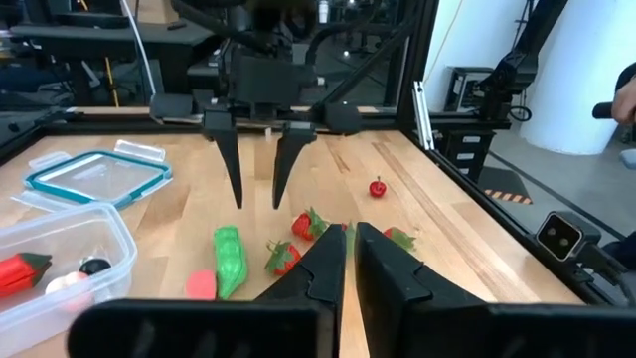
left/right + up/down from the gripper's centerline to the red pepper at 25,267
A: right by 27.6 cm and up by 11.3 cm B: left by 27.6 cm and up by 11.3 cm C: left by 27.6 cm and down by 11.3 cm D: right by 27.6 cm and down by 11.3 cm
C
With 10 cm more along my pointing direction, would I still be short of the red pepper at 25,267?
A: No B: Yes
B
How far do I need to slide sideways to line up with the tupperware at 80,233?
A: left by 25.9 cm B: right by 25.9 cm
A
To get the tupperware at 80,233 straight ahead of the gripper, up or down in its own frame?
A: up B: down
B
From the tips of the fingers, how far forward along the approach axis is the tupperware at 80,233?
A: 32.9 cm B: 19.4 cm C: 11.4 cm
B
